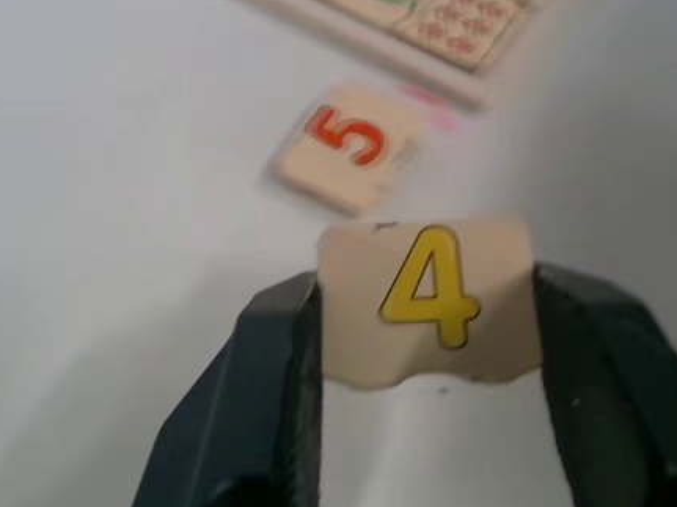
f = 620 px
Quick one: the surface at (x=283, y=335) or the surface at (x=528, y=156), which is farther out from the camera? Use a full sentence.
Between the surface at (x=283, y=335) and the surface at (x=528, y=156), the one that lies farther from the camera is the surface at (x=528, y=156).
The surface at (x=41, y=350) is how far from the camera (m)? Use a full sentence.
The photo places the surface at (x=41, y=350) at a depth of 0.135 meters.
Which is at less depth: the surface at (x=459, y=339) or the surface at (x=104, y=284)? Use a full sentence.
Out of the surface at (x=459, y=339) and the surface at (x=104, y=284), closest to the camera is the surface at (x=459, y=339).
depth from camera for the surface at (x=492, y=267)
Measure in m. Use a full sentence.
The estimated depth of the surface at (x=492, y=267) from the camera is 0.096 meters.
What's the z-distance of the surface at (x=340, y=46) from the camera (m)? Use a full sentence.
Along the camera's viewing axis, the surface at (x=340, y=46) is 0.184 meters out.
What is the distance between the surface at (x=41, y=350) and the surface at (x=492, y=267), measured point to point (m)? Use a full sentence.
From the surface at (x=41, y=350) to the surface at (x=492, y=267) it is 0.097 meters.
